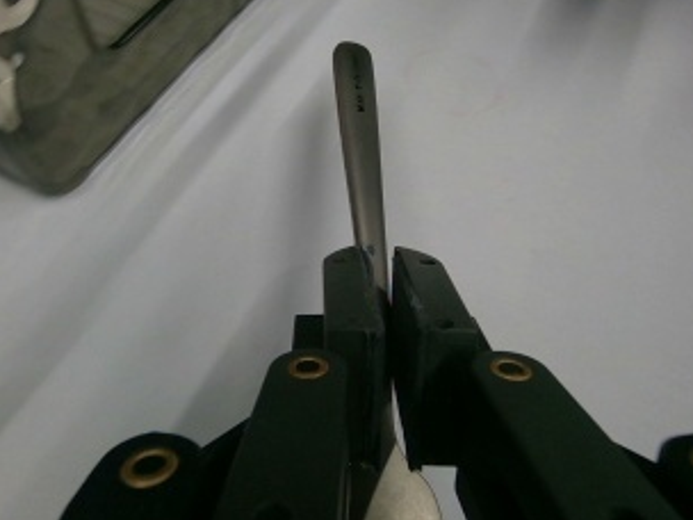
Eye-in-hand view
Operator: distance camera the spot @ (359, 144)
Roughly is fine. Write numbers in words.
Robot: One hundred twenty-one millimetres.
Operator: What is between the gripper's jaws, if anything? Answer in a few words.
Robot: A metal utensil
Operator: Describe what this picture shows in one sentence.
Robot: A black gripper holds a shiny metal utensil above a white cloth surface, with the corner of a dark grey mat or tray at the top left.
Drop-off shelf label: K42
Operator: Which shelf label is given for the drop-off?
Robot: The drop-off shelf label is K42.
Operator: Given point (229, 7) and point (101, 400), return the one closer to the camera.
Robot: Point (101, 400).
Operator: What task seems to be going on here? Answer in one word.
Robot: Grasping
